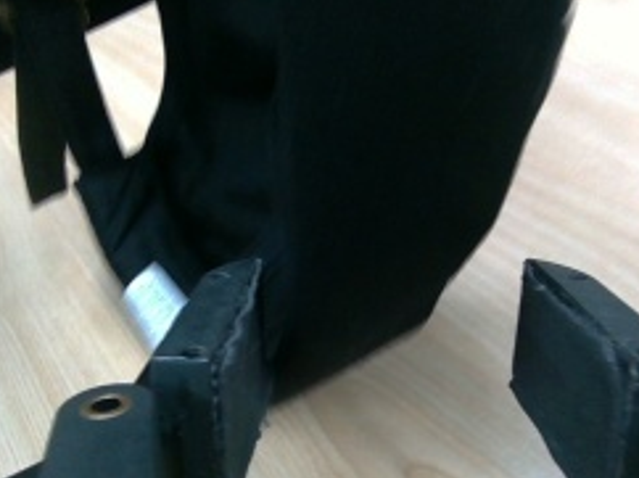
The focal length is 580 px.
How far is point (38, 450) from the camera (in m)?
0.194
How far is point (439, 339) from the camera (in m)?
0.195
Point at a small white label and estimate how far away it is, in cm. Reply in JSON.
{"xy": [154, 299], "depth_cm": 21.2}
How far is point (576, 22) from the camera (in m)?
0.316
